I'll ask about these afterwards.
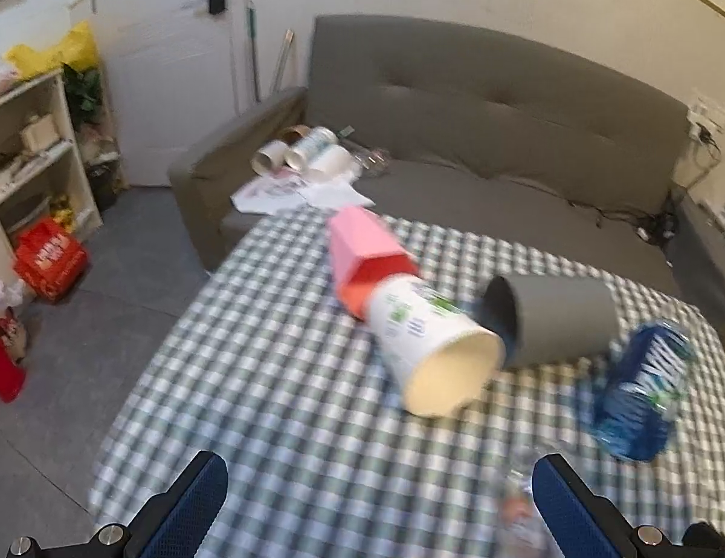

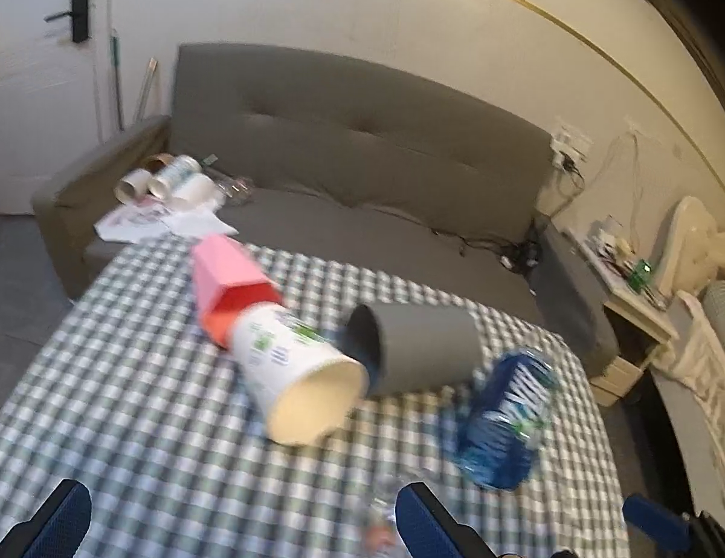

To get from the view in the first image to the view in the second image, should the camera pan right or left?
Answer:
right
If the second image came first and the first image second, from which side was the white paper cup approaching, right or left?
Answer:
left
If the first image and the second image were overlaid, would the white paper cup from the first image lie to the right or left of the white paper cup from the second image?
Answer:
right
